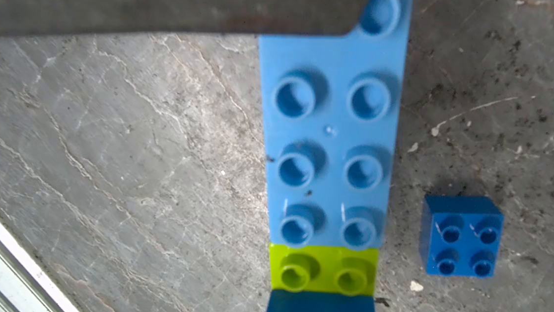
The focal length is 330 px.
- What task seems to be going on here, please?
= Toy building bricks seem to be being stacked or taken apart.
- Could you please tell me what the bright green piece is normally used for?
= Building things in play
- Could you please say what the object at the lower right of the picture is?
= A blue toy building brick
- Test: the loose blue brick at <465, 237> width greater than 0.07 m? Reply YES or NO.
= NO.
